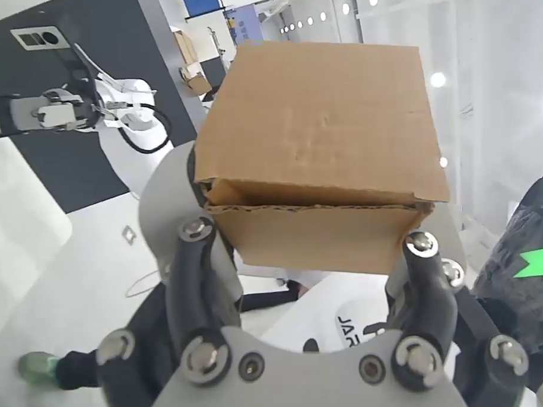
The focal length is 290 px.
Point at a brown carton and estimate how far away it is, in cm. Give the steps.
Position in the image: (318, 167)
Opposite edges: (195, 154), (439, 160)
Span in pixels = sqrt((439 - 195)**2 + (160 - 154)**2) = 244 px
Real span ~ 7.6 cm
Distance = focal length * real span / span in pixels = 290 * 7.6 / 244 = 9.0 cm
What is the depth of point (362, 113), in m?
0.098
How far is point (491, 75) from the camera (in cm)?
511.9
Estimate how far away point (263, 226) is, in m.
0.096
